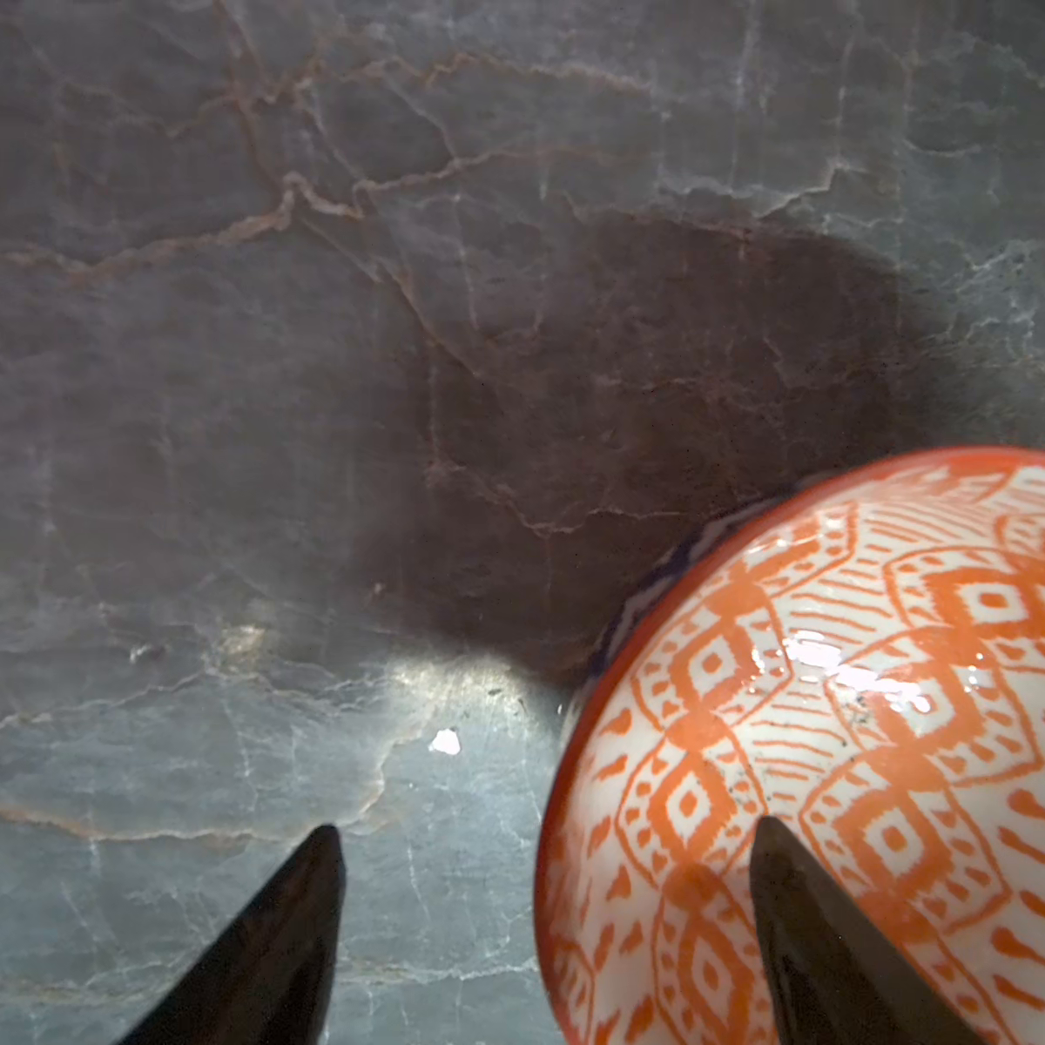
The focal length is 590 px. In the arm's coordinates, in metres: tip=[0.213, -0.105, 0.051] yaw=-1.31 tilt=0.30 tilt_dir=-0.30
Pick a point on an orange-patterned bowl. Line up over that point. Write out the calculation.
Orange-patterned bowl: at (940, 669)
Where the gripper would land: (548, 851)
Error right in the image ≈ 0.089 m
Error up in the image ≈ 0.012 m
Image right, in the arm's axes = (cos(yaw), sin(yaw)) = (cos(-1.31), sin(-1.31)) = (0.258, -0.966)
Image up, in the arm's axes = (-sin(yaw), cos(yaw)) = (0.966, 0.258)
Move = error right × image right + error up × image up = 0.089 × (0.258, -0.966) + 0.012 × (0.966, 0.258) = (0.035, -0.083) m
Goal = tip + move = (0.213, -0.105) + (0.035, -0.083) = (0.248, -0.188) m
Distance to move = √(0.035² + (-0.083)²) = 0.090 m
Lined up already (within 0.02 m)? 0.090 ≥ 0.02, so no
